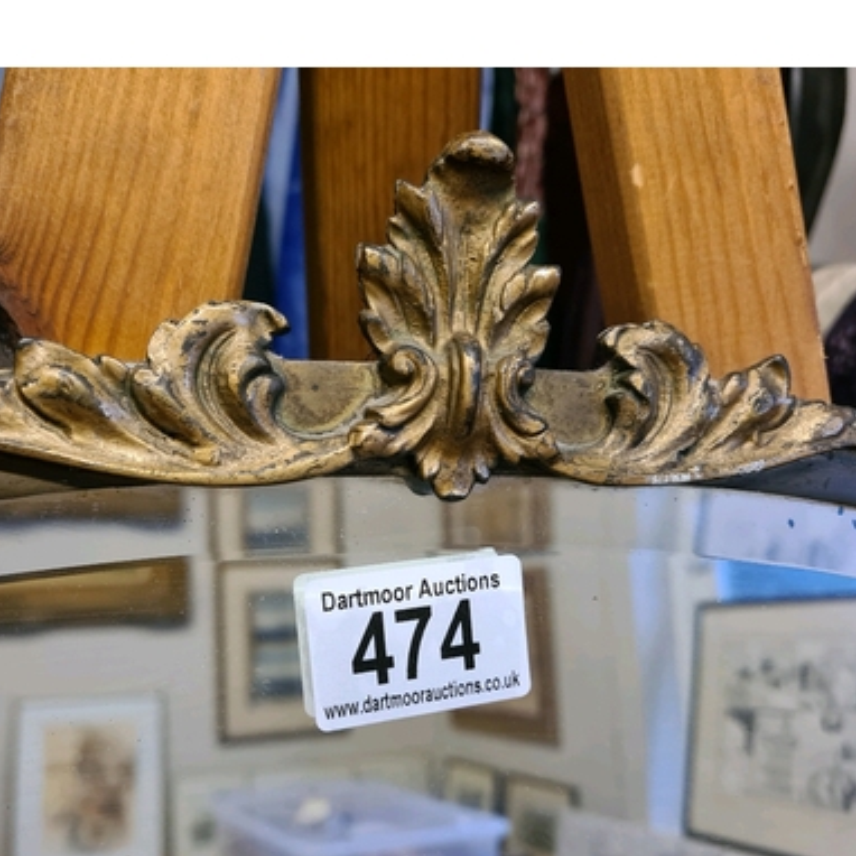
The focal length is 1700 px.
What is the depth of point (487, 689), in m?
0.387
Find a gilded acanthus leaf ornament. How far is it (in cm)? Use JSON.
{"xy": [706, 415], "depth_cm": 39.5}
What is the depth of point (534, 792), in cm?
39.5
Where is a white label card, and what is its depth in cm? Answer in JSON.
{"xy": [411, 637], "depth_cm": 37.9}
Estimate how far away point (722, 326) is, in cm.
42.4
